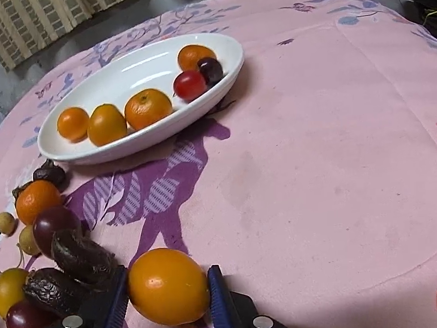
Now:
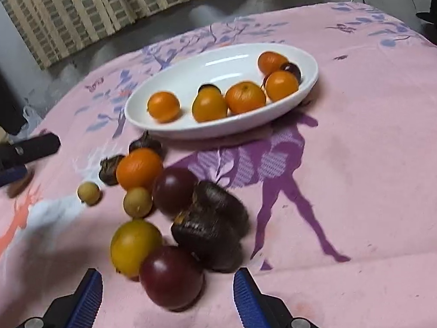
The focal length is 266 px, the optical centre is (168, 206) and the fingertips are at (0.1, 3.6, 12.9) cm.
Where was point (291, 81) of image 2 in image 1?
[198, 83]
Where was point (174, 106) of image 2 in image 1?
[83, 123]
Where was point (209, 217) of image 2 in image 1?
[54, 275]
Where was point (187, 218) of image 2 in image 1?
[30, 280]
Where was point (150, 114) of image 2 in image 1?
[60, 133]
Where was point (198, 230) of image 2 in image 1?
[38, 294]
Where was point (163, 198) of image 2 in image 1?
[40, 242]
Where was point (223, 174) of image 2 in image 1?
[110, 207]
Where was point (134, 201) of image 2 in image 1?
[26, 240]
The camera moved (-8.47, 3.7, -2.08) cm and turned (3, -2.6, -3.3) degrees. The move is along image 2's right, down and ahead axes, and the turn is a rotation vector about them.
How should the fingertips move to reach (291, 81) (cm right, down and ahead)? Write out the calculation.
Match in image 1: (198, 83)
Lens distortion: too large to triangulate
Depth ≈ 22.3 cm
Right of the camera ≈ 12.2 cm
Down from the camera ≈ -12.4 cm
Offset = (right, down, depth) - fingertips = (12.2, -12.4, 22.3) - (0.1, 3.6, 12.9) = (12.1, -16.0, 9.4) cm
Would closing now pinch that exact spot? no
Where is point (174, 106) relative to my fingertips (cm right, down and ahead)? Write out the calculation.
Match in image 1: (83, 123)
Lens distortion: too large to triangulate
Depth ≈ 30.1 cm
Right of the camera ≈ 0.6 cm
Down from the camera ≈ -11.8 cm
Offset = (right, down, depth) - fingertips = (0.6, -11.8, 30.1) - (0.1, 3.6, 12.9) = (0.5, -15.4, 17.2) cm
Would closing now pinch that exact spot? no
